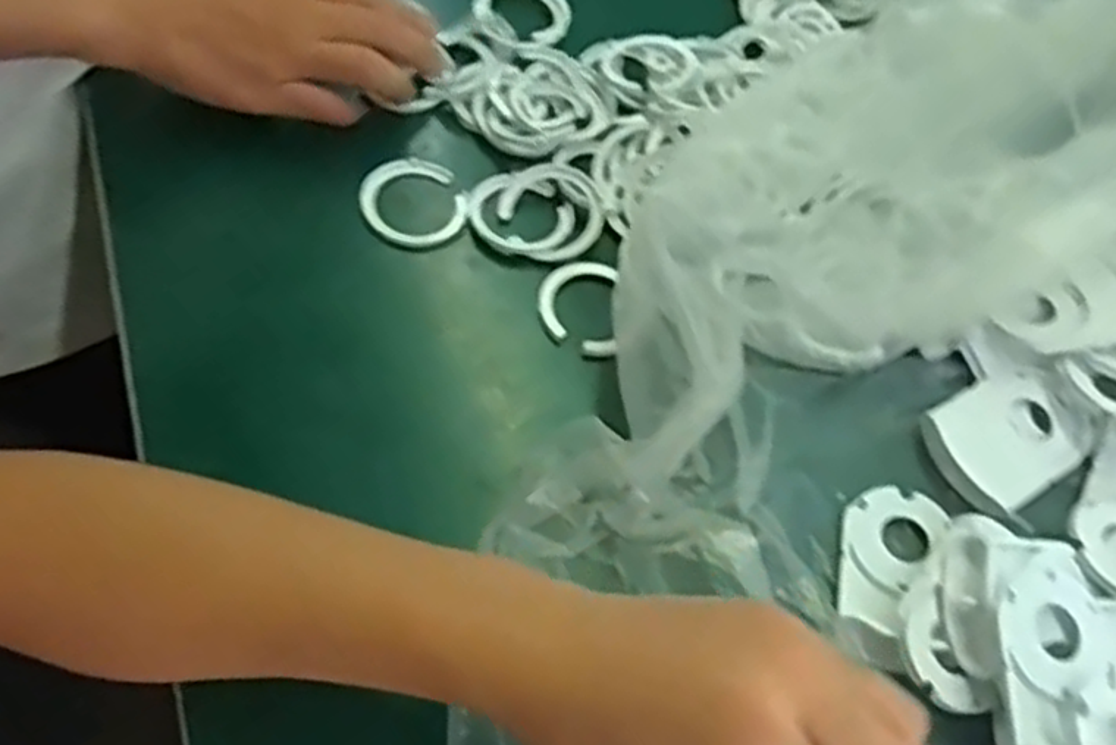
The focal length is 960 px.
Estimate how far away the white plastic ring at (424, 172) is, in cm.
47.6
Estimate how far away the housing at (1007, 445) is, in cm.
46.4
